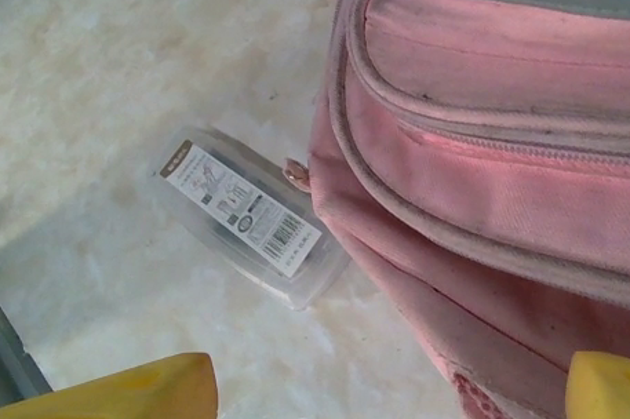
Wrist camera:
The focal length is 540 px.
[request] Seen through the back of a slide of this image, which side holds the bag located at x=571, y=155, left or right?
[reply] left
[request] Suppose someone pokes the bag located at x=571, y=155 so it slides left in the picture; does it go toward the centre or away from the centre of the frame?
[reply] toward the centre
